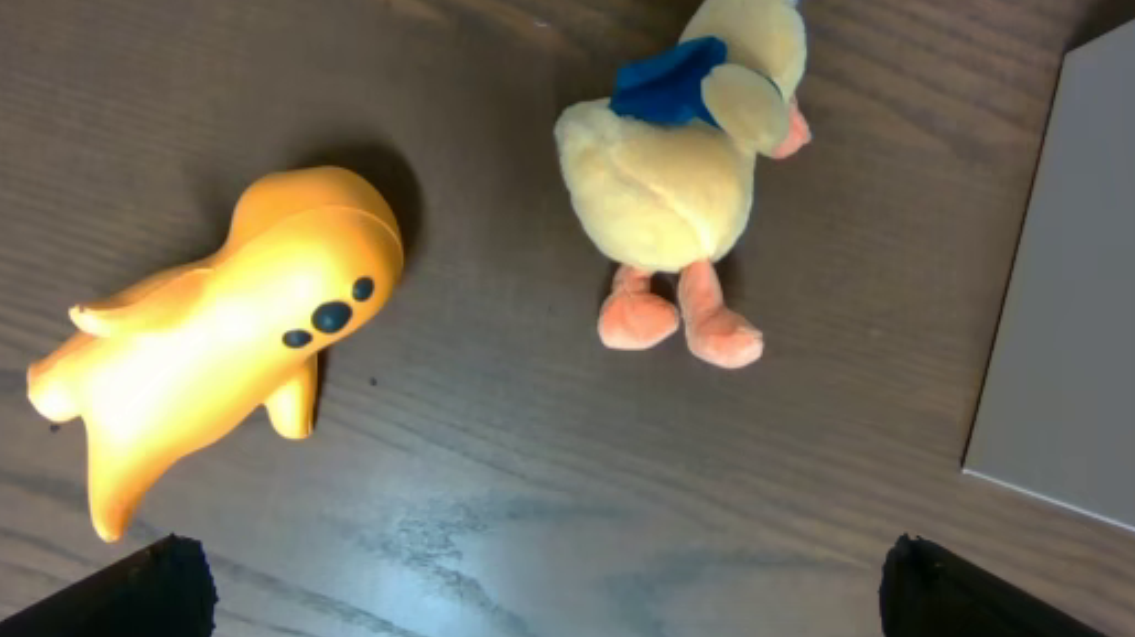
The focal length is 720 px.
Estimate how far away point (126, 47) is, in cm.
30.0
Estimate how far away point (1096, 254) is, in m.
0.259
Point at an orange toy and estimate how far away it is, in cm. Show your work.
Pixel: (192, 349)
Endpoints: (89, 441), (397, 229)
Apparent span = √((397 - 89)² + (441 - 229)²) = 374 px
True span ≈ 12.8 cm
Depth = focal length · true span / apparent span = 720 · 12.8 / 374 = 24.6 cm
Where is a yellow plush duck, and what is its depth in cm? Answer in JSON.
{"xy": [662, 144], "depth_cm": 24.3}
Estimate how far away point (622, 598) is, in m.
0.305
